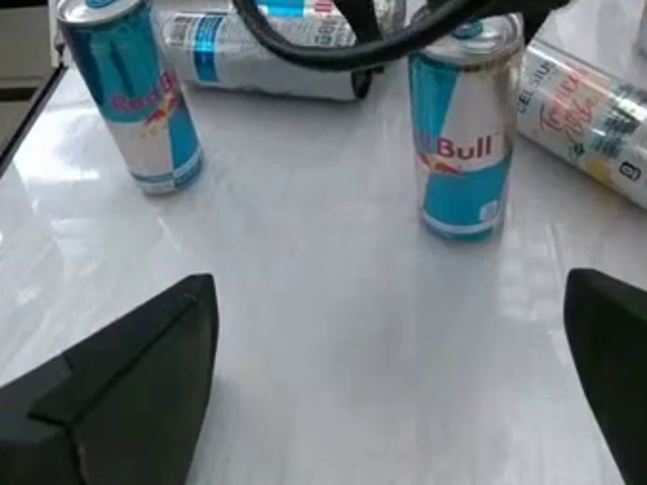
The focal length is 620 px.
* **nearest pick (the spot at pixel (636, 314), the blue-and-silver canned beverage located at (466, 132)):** spot at pixel (636, 314)
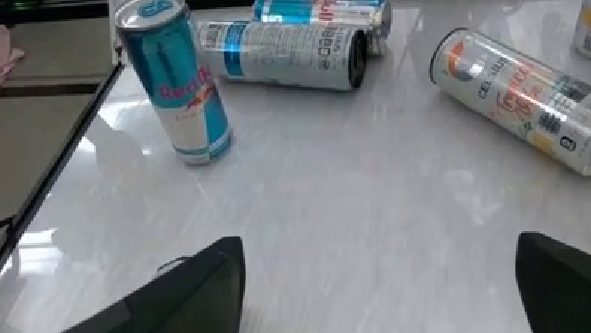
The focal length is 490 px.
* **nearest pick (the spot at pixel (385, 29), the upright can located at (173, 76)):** upright can located at (173, 76)
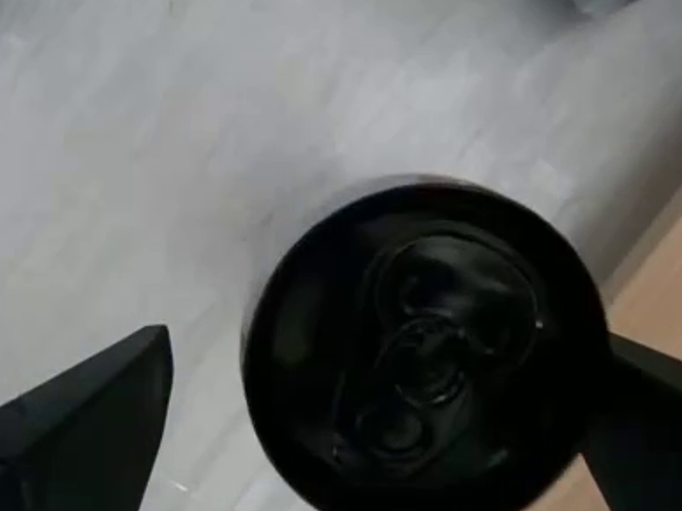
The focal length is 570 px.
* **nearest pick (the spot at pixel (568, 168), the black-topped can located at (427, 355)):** black-topped can located at (427, 355)
